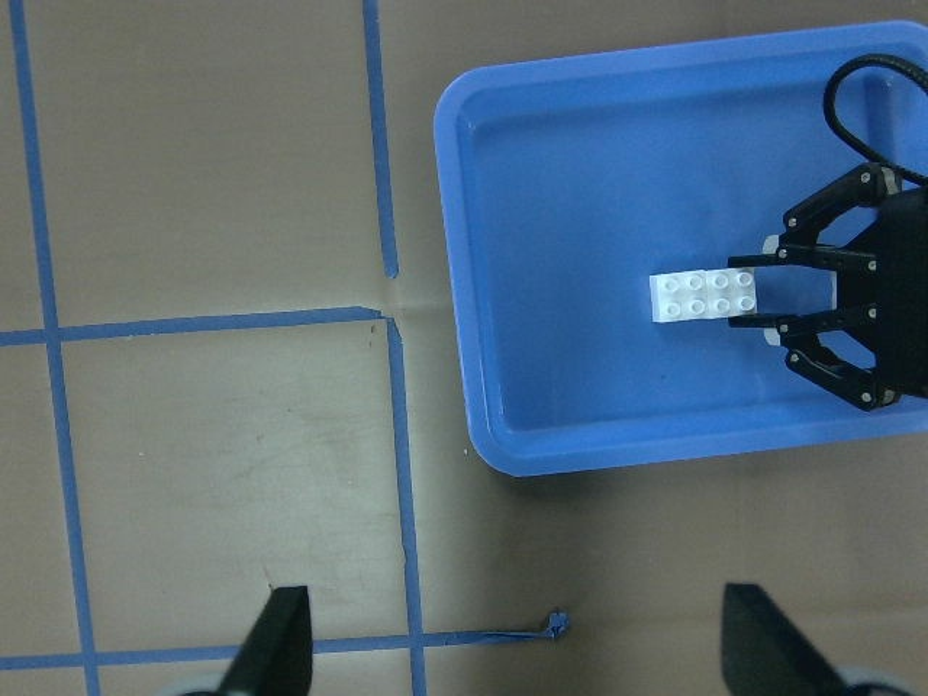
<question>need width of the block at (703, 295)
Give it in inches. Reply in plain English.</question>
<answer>The block at (703, 295) has a width of 1.3 inches.</answer>
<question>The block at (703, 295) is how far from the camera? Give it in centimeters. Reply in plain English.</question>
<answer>The block at (703, 295) sits 44.7 centimeters from the camera.</answer>
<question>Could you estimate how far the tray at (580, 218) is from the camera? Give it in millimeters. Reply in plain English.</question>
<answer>The tray at (580, 218) appears at a camera distance of 463 millimeters.</answer>
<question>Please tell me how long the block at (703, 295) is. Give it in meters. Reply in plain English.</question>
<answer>The physical length of the block at (703, 295) comes to roughly 0.068 meters.</answer>
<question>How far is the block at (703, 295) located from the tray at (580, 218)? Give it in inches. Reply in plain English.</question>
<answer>distance from the block at (703, 295) to the tray at (580, 218) is roughly 3.8 inches</answer>
